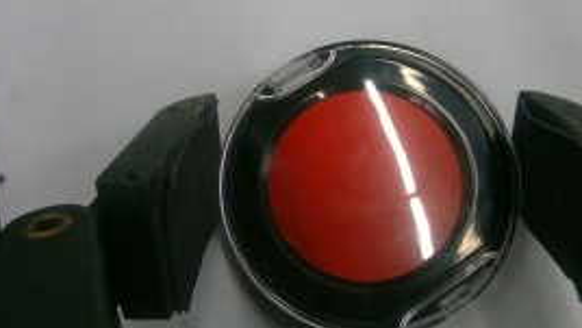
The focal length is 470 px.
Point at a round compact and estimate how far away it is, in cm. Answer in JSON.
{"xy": [368, 166], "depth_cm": 8.6}
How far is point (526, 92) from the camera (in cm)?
8.9
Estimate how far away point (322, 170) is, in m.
0.086
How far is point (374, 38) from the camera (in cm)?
11.4
